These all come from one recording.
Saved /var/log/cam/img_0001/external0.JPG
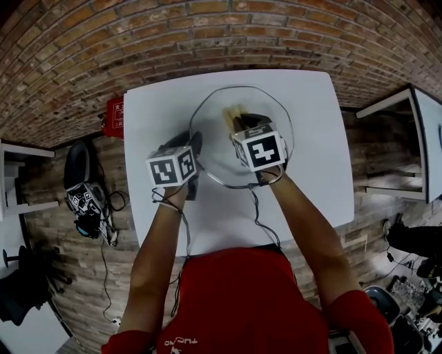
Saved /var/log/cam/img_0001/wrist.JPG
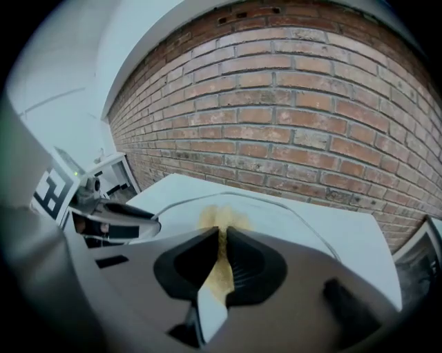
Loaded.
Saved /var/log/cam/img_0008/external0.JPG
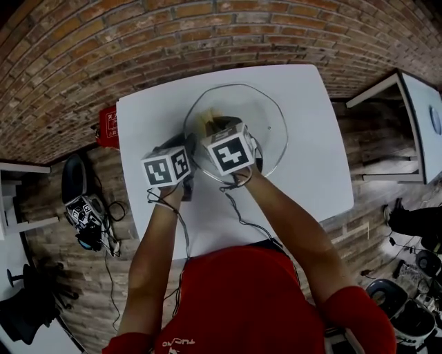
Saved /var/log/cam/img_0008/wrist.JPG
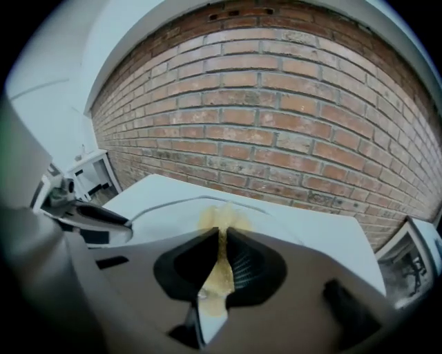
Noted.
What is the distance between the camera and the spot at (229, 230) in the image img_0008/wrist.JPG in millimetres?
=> It's 101 mm away.
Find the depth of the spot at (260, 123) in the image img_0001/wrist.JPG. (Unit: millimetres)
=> Its depth is about 311 mm.
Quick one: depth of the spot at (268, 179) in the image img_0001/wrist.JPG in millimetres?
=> Maybe 385 mm.
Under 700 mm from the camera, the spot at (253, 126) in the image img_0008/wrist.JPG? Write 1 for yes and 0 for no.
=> 1
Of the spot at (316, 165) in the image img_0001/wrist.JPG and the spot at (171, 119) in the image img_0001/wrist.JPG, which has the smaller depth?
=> The spot at (316, 165) in the image img_0001/wrist.JPG.
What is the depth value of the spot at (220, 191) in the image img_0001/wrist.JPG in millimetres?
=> About 330 mm.
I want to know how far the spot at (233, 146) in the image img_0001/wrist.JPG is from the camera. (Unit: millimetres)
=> Looks like 394 mm.
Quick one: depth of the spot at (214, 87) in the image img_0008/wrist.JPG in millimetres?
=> 281 mm, roughly.
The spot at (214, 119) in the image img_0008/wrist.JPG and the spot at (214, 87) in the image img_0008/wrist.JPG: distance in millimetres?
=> approx 111 mm
